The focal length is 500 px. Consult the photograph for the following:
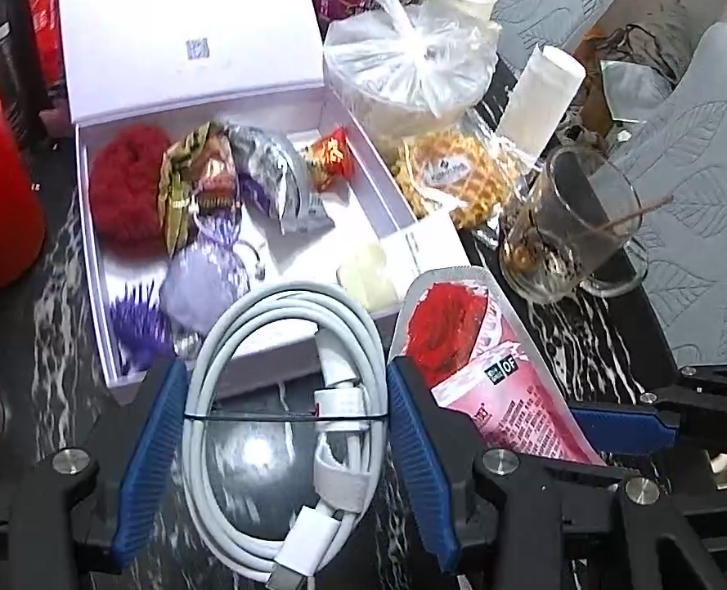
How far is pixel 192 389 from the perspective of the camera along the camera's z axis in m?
0.118

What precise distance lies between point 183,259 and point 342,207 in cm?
14.9

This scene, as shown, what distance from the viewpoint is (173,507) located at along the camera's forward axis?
271 millimetres

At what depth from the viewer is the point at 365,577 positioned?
0.908ft

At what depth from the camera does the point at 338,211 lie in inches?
16.04

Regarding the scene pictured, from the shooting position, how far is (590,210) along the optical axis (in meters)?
0.375

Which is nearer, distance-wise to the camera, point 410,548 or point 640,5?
point 410,548

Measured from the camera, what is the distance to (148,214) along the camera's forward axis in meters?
0.321

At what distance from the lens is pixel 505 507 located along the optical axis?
7.4cm

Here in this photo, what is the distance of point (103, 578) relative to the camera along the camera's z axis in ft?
0.778

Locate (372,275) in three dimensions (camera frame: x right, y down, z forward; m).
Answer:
(0.006, -0.013, 0.338)

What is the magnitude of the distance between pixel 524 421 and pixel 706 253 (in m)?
0.572

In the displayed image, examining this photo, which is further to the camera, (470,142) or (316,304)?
(470,142)

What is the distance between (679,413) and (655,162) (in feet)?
1.959

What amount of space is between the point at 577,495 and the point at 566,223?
279 millimetres

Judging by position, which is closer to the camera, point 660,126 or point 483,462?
point 483,462

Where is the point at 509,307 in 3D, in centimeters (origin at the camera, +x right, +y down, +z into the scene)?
(5.6, 0.6, 18.9)

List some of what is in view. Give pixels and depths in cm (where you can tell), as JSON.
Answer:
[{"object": "coiled white charging cable", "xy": [291, 417]}, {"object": "open lilac gift box", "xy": [241, 368]}, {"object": "red pom-pom", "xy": [127, 189], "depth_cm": 32.1}, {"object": "tied plastic bag", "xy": [406, 58], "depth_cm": 38.3}, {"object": "pouch", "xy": [487, 385], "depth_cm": 16.6}]
